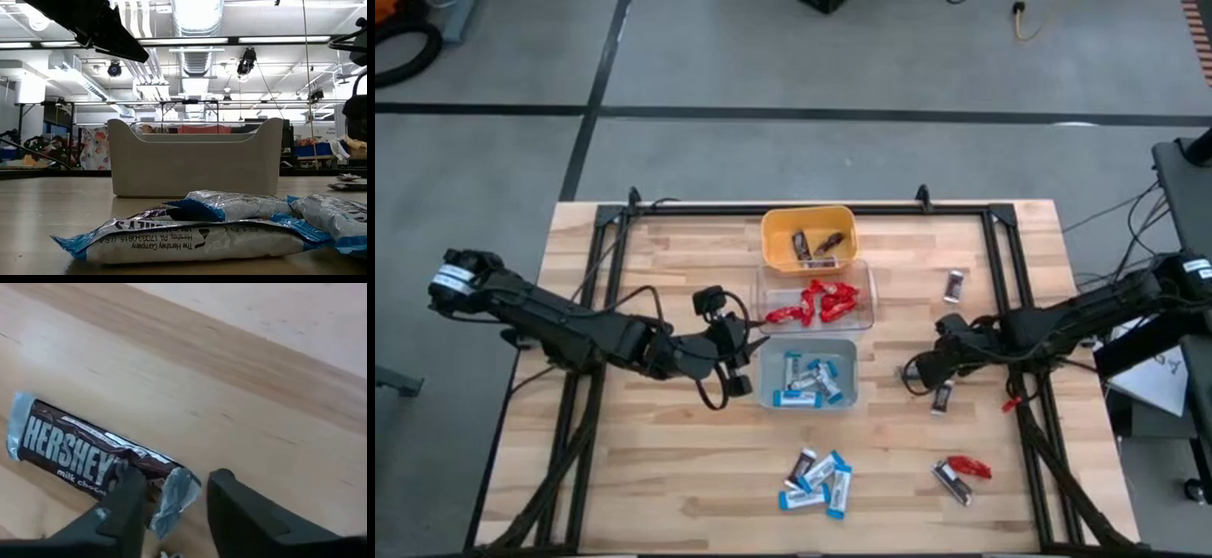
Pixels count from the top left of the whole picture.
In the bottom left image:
> Work out how much the end effector should move sideways and vertically to point at the dark brown bar located at (75, 450).
Left by 4 centimeters, up by 2 centimeters
> Let me know the depth of the dark brown bar located at (75, 450).
10 centimeters
